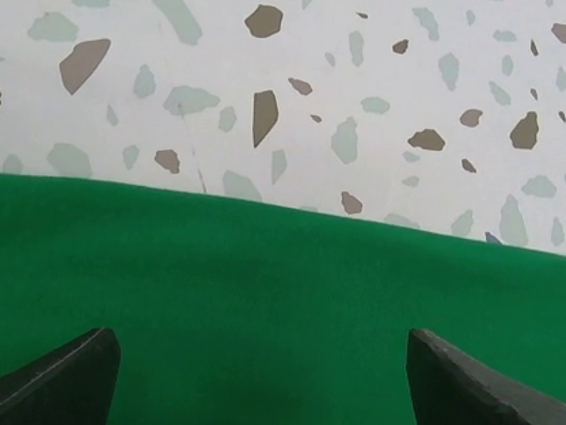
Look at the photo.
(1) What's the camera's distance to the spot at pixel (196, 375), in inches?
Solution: I'd say 7.4 in.
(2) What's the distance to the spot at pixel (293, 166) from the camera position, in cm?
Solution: It's 22.6 cm away.
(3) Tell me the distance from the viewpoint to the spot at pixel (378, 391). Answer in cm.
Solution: 20.6 cm from the camera.
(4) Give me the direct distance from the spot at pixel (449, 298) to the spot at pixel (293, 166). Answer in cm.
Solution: Somewhere around 8.8 cm.
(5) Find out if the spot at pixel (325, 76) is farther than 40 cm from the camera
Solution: no
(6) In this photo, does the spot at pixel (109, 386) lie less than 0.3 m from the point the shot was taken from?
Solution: yes
